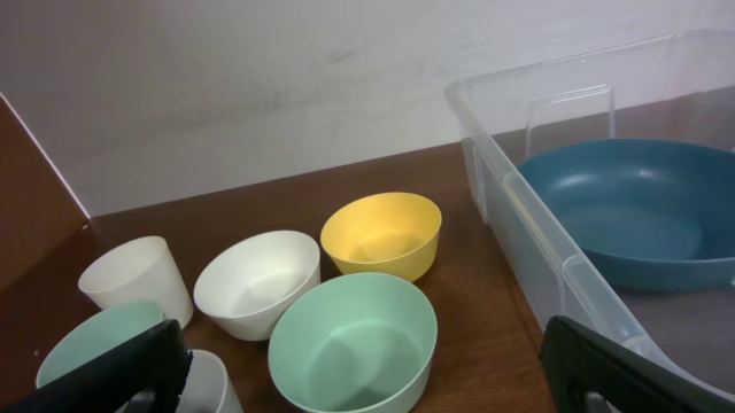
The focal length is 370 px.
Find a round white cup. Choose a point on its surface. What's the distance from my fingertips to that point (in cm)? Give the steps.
Where the fingertips would meet: pixel (365, 339), depth ≈ 9.5 cm
Round white cup: pixel (261, 274), depth ≈ 39.3 cm
Ahead = object depth - fingertip depth = 39.3 - 9.5 = 29.8 cm
Right of the fingertips ≈ -11.3 cm
Down from the fingertips ≈ 3.8 cm
Straight-line distance = √(ahead² + right² + down²) = √(29.8² + (-11.3)² + 3.8²) = 32.1 cm
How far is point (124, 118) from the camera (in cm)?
59.8
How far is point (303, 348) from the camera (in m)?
0.290
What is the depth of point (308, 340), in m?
0.296
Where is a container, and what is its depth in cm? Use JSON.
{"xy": [647, 90], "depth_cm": 41.0}
